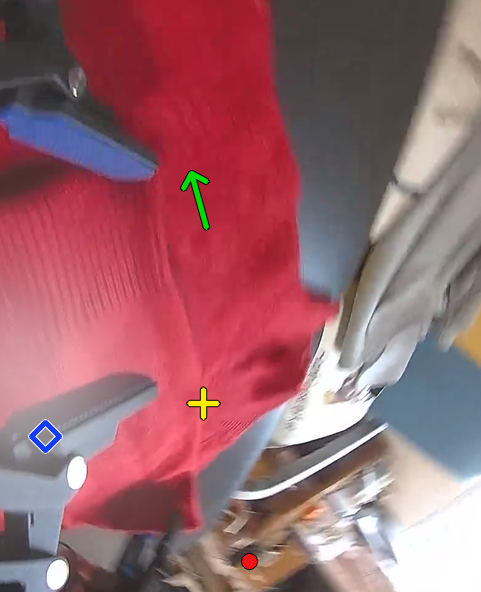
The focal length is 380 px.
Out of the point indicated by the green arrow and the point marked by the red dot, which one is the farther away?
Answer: point marked by the red dot
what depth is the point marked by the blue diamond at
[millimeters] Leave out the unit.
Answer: 68
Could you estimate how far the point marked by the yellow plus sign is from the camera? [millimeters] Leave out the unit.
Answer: 297
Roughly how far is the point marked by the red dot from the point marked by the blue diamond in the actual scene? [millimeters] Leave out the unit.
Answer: 2281
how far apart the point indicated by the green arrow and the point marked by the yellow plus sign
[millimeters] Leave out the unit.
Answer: 194
